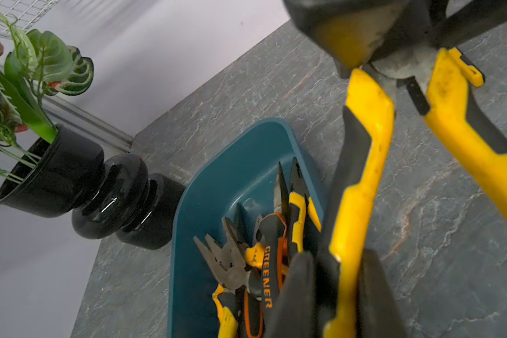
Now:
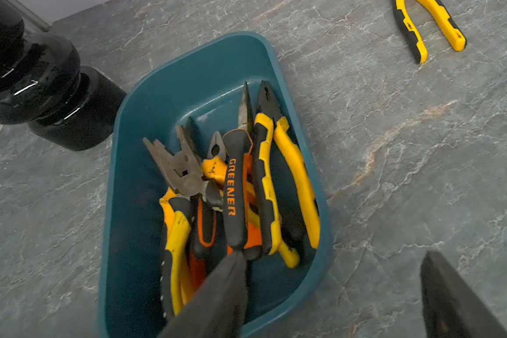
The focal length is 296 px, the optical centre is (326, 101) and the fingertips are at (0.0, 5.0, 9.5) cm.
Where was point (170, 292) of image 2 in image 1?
out of view
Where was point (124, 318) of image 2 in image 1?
out of view
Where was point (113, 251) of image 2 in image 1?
out of view
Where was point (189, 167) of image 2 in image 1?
[233, 259]
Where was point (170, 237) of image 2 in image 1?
[220, 335]
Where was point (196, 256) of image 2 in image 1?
out of view
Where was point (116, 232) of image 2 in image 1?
[178, 332]
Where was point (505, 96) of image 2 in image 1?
out of view
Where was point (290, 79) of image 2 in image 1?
[320, 150]
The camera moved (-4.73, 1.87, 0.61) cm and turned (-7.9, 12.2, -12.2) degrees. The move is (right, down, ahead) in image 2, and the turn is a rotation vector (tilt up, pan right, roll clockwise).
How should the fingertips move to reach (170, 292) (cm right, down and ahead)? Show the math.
Match in image 1: out of view, so can't triangulate
Depth ≈ 19.9 cm
Right of the camera ≈ -10.5 cm
Down from the camera ≈ 12.1 cm
From the fingertips = (right, down, depth) − fingertips = (-10.5, 12.1, 19.9) − (0.0, 5.0, 9.5) = (-10.5, 7.1, 10.4) cm
Would the fingertips close on that exact spot? no
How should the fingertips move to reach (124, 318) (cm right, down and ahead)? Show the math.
Match in image 1: out of view, so can't triangulate
Depth ≈ 19.9 cm
Right of the camera ≈ -13.6 cm
Down from the camera ≈ 13.7 cm
From the fingertips = (right, down, depth) − fingertips = (-13.6, 13.7, 19.9) − (0.0, 5.0, 9.5) = (-13.6, 8.7, 10.4) cm
Would the fingertips close on that exact spot? no
